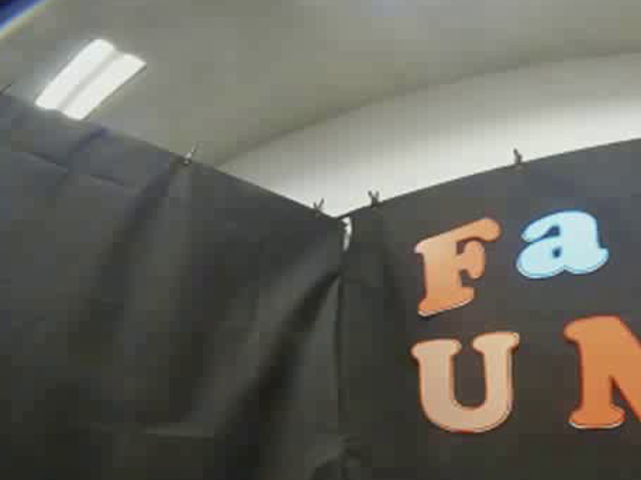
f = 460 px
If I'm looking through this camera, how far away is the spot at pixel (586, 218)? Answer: 96.2 cm
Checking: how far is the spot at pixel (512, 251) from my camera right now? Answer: 110.6 cm
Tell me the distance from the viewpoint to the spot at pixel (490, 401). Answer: 99.6 cm
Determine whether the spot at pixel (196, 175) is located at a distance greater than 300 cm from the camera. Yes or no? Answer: no
